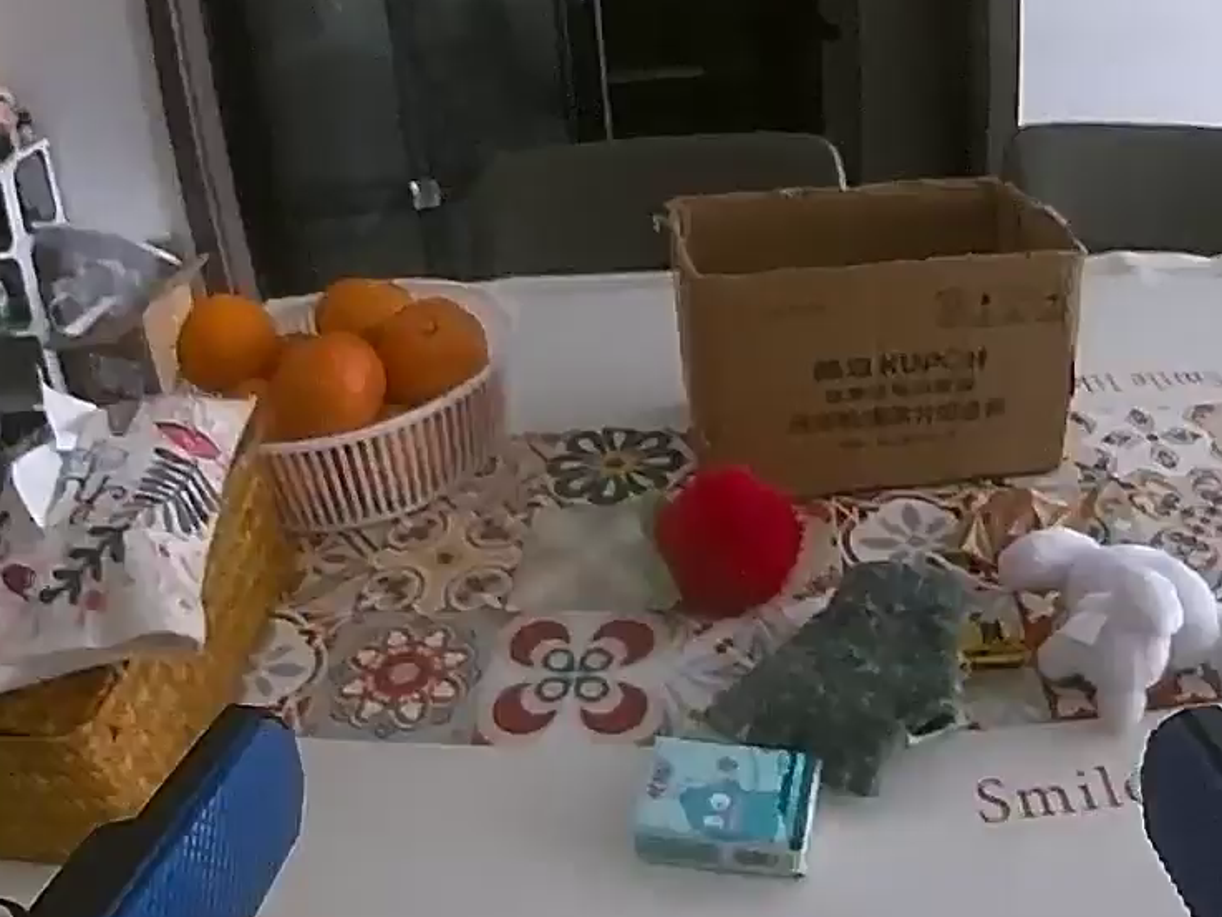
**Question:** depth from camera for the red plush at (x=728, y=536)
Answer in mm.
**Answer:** about 521 mm

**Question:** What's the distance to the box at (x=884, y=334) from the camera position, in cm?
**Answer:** about 57.2 cm

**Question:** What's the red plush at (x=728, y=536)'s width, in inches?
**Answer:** about 2.9 in

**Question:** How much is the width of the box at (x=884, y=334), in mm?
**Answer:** about 234 mm

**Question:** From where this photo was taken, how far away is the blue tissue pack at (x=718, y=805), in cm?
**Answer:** about 39.7 cm

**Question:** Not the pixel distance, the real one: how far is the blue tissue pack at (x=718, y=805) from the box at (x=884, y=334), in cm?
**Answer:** about 28.6 cm

